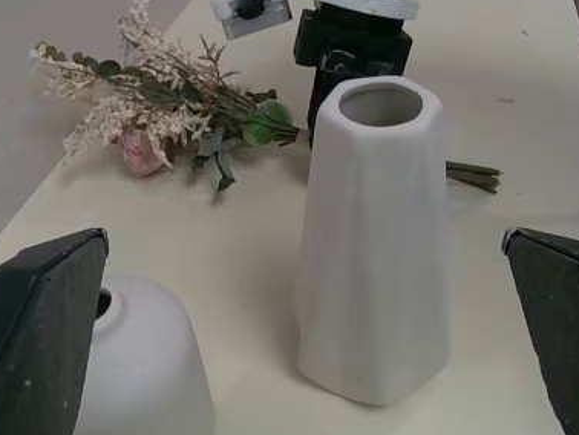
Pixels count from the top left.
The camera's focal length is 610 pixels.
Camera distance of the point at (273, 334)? 31.1 centimetres
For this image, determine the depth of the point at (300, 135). 42.8 centimetres
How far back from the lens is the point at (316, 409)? 28.1 centimetres
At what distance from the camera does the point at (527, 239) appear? 9.6 centimetres
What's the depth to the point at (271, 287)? 33.5 centimetres
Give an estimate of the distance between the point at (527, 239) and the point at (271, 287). 24.6 centimetres
